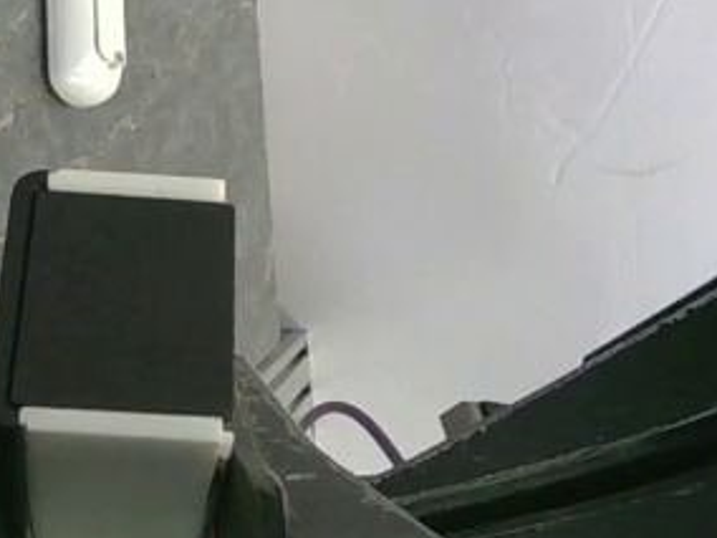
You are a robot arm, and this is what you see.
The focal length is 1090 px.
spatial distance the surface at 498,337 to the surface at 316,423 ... 0.153 metres
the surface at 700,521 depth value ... 0.198 metres
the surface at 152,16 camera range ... 0.544 metres
